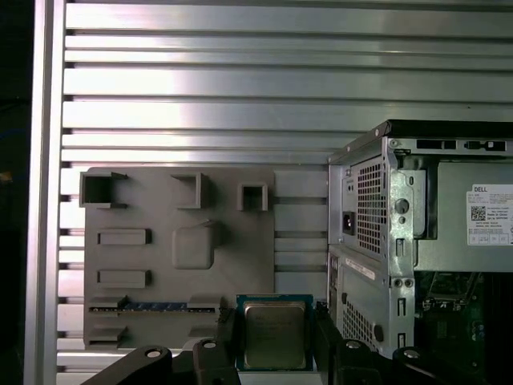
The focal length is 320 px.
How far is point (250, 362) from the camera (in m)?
0.148
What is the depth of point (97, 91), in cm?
37.6
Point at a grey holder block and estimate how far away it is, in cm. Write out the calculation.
Pixel: (252, 192)
Edge pixels: (237, 196), (268, 196)
Size in the image = 268 - 237 = 31 px
Real size ≈ 3.2 cm
Depth = focal length * real size / size in the image = 320 * 3.2 / 31 = 33.0 cm
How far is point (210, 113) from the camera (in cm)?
37.7
